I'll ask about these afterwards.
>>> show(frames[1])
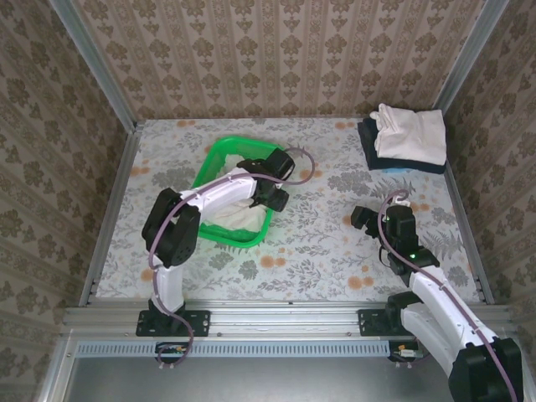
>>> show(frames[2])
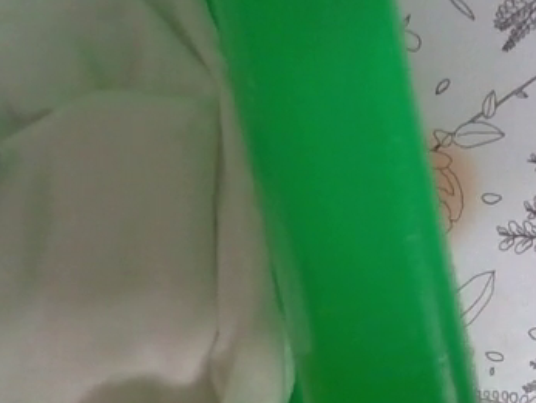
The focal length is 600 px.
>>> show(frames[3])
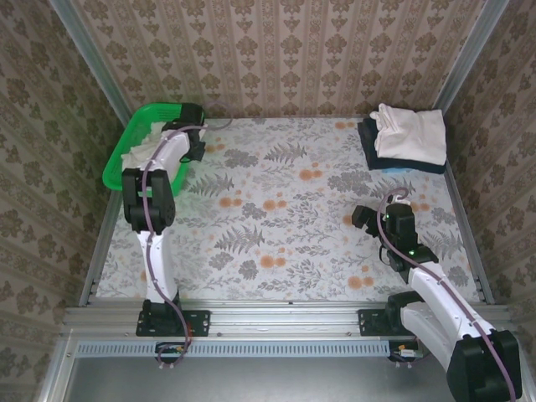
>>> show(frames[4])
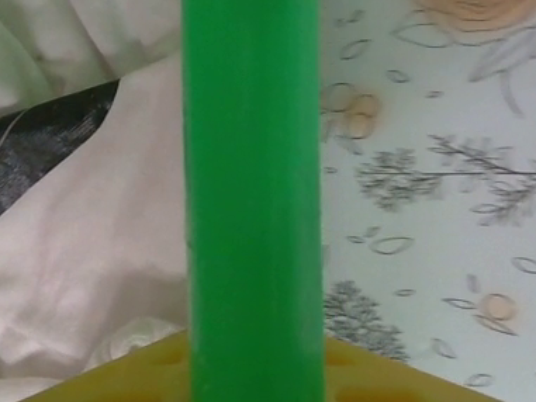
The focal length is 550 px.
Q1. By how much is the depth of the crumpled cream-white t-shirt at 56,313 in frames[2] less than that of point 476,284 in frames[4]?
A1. 26 mm.

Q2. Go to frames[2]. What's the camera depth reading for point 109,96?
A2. About 135 mm.

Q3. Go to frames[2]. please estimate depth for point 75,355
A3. About 128 mm.

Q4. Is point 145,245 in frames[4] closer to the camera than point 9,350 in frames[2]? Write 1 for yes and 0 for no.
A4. 0

